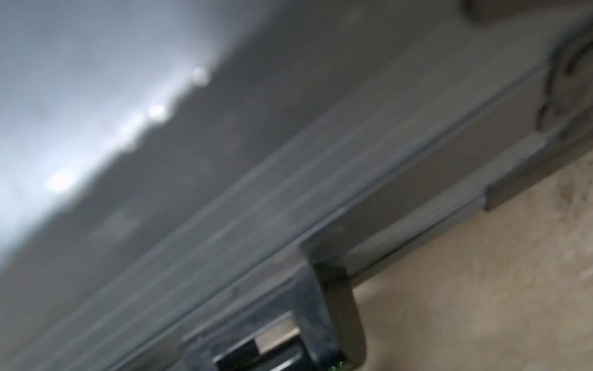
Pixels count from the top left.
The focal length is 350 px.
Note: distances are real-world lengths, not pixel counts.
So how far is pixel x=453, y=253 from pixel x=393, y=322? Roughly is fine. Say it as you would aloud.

Three centimetres.

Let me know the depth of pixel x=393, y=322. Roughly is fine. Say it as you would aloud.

Ten centimetres.

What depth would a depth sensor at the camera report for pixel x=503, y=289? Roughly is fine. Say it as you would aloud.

Nine centimetres.

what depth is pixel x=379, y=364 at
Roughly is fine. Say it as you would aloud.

Ten centimetres.

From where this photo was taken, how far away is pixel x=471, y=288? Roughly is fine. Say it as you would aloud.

Nine centimetres.

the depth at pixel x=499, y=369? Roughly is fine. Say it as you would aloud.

Eight centimetres.

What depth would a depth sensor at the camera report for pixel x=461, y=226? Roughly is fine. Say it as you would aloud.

Ten centimetres.

